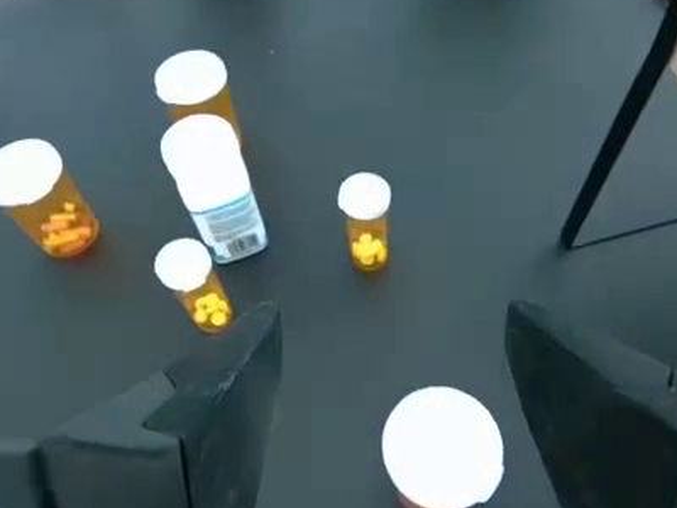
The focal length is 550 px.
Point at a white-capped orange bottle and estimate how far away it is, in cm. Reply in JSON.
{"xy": [440, 449], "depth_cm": 20.5}
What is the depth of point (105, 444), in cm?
5.5
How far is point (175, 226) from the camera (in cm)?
36.3
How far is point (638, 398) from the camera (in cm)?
6.6
